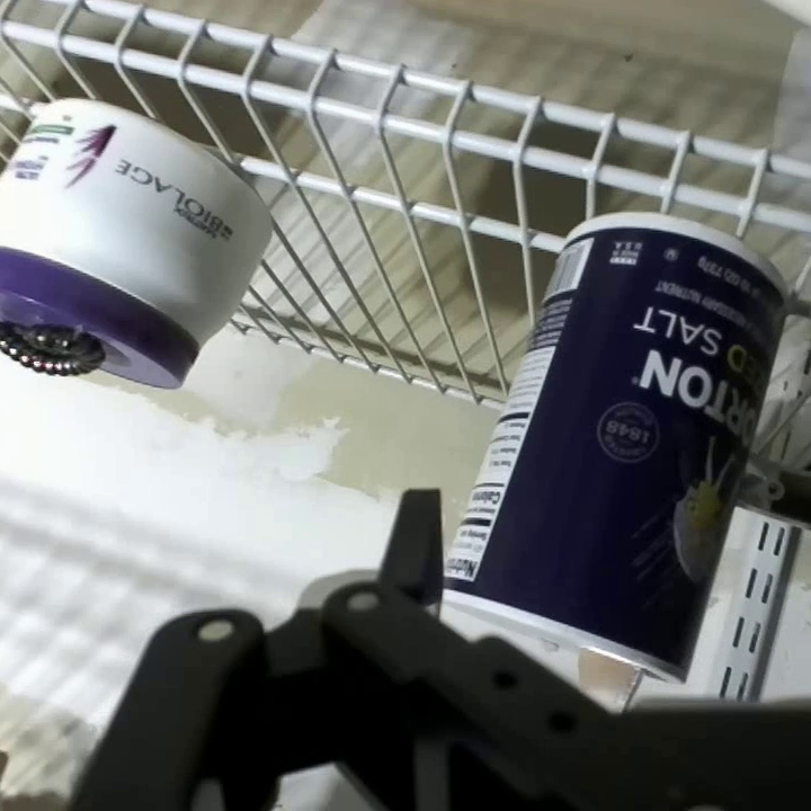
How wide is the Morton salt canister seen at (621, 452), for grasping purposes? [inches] 3.1 in
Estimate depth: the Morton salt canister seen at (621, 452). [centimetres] 24.3 cm
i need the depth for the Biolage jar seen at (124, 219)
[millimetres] 306 mm
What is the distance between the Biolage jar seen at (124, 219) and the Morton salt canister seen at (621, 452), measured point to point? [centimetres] 20.4 cm
